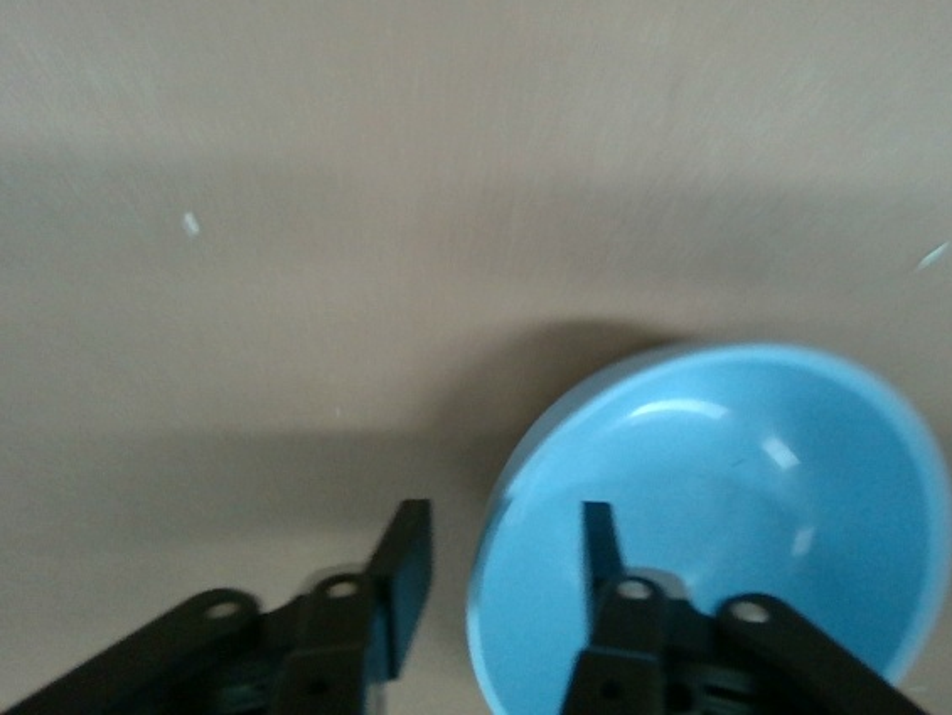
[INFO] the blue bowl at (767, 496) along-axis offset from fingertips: 3.8 cm
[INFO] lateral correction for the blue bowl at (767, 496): Right
